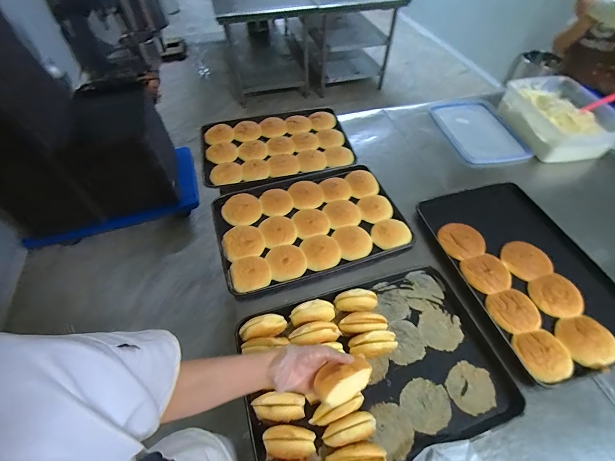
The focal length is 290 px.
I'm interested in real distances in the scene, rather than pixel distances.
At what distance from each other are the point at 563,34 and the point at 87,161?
2.266 metres

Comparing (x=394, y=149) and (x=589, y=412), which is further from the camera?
(x=394, y=149)

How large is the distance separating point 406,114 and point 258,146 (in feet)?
2.320

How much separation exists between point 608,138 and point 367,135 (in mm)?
844

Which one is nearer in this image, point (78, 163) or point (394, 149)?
point (394, 149)

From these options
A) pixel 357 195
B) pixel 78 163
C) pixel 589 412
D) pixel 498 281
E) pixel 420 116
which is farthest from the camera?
pixel 78 163

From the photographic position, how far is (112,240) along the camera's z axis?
5.842 feet

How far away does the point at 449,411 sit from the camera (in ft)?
2.107

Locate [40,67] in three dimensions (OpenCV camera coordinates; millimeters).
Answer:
(-1165, -711, 1272)

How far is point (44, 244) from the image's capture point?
5.087ft

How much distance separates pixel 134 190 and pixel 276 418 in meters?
1.488

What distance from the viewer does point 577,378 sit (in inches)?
26.12

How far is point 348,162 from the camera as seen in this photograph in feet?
3.787

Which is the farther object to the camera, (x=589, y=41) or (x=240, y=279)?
(x=589, y=41)

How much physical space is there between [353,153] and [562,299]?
803 millimetres

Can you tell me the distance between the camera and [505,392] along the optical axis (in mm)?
657

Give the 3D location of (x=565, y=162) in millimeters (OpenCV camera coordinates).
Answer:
(998, -265, 1127)

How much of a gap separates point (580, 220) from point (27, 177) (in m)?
2.388

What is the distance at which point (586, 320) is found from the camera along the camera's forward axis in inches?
28.62

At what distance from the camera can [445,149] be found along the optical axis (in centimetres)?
117.1

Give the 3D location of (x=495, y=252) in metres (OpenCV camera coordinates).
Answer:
(0.567, 0.068, 0.882)

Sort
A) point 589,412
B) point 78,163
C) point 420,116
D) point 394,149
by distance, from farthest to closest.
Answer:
point 78,163 → point 420,116 → point 394,149 → point 589,412

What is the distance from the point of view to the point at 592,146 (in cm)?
107.3
